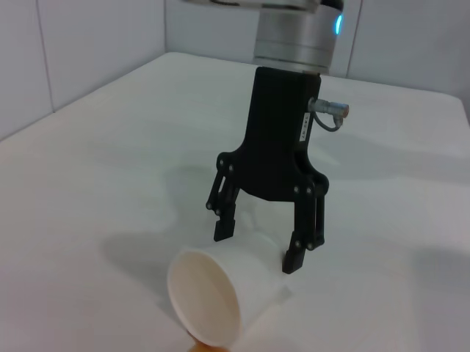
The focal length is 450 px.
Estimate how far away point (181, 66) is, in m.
0.893
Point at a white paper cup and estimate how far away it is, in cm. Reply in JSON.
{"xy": [248, 275], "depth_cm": 30.0}
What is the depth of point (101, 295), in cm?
36.1
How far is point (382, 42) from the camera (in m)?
0.850
